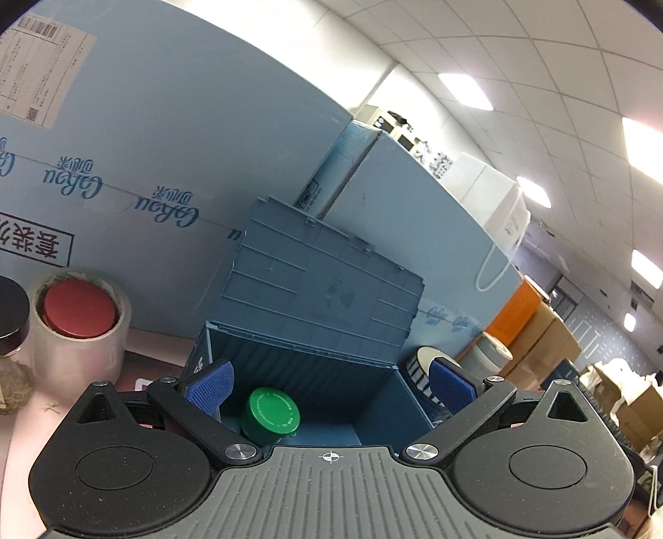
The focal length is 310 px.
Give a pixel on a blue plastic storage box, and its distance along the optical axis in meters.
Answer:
[373,411], 0.322 meters

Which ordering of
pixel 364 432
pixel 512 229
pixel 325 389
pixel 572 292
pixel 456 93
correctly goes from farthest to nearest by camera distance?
pixel 572 292
pixel 456 93
pixel 512 229
pixel 364 432
pixel 325 389

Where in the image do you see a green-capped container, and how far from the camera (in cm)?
(272, 417), 23.3 cm

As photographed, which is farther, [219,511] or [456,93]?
[456,93]

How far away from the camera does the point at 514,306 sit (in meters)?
0.615

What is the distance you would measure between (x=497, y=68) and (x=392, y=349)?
302.9 cm

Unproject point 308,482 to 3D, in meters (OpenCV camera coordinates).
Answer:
(-0.005, 0.037, 0.050)

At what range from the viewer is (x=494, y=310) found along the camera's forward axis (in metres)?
0.524

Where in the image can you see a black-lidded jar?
[10,311]

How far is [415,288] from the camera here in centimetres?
31.5

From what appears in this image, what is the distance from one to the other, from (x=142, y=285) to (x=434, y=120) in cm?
466.1

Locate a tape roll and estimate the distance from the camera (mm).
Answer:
(79,332), 157 mm

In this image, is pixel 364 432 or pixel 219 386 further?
pixel 364 432

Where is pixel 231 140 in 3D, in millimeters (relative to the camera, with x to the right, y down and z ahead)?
(-75, -108, 203)

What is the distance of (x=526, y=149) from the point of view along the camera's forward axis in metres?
3.134

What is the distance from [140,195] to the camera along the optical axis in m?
0.195

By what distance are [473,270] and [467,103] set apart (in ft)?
12.885

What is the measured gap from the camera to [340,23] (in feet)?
9.075

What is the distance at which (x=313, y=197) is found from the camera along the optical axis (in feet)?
0.849

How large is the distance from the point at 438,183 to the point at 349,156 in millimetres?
101

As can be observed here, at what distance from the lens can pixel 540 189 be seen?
152.08 inches
